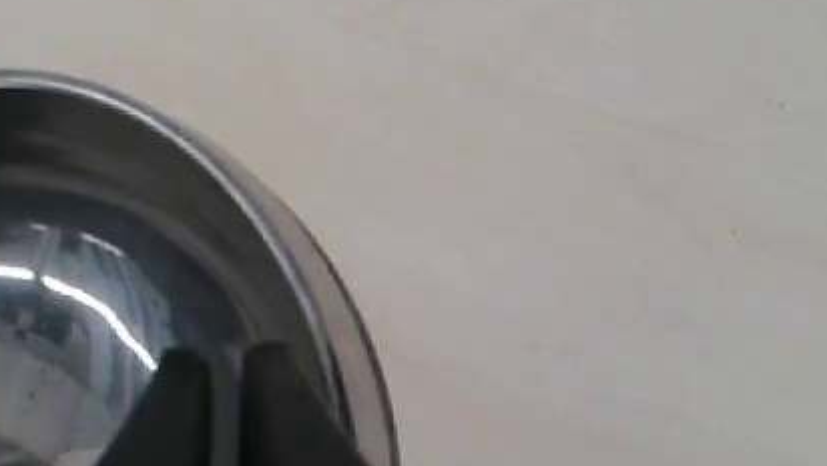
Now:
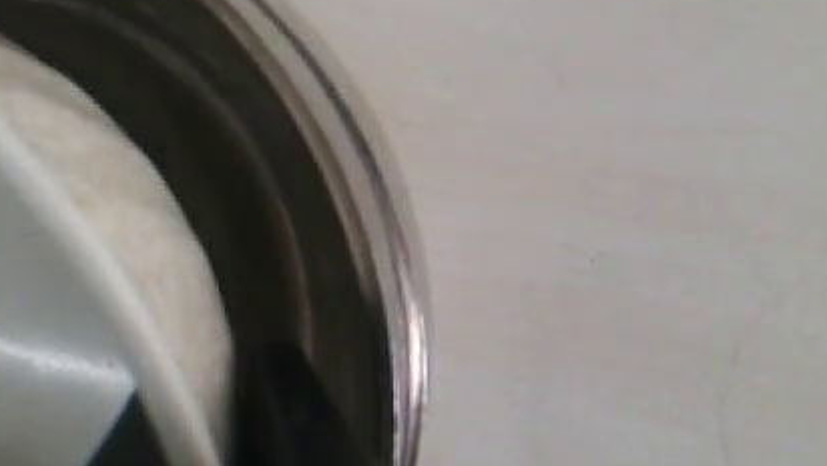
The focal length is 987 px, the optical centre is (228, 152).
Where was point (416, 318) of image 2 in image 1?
out of view
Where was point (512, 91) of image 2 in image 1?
[502, 336]
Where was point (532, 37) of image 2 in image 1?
[523, 295]
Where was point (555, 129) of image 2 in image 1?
[534, 374]
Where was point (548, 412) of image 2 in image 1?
out of view
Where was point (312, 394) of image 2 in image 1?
on the gripper
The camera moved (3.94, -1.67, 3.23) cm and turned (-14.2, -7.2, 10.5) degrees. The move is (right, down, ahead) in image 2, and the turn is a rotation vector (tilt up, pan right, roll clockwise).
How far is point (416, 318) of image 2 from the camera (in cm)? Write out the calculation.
Match in image 1: out of view, so can't triangulate
Estimated depth ≈ 19.8 cm
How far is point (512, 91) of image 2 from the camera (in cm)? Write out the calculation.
Match in image 1: (502, 336)
Lens distortion: small
Without the rotation = (502, 336) rotated by (14.2, 7.2, -10.5) degrees = (646, 26)
Disparity in x = 646 - 512 = 134 px
Pixels from centre = 646 - 228 = 418 px
Depth = (focal length * move right - pixels from centre * move ahead) / disparity = (987 * 3.94 - 418 * 3.23) / 134 = (3888.78 - 1350.14) / 134 = 2538.64 / 134 = 18.9 cm
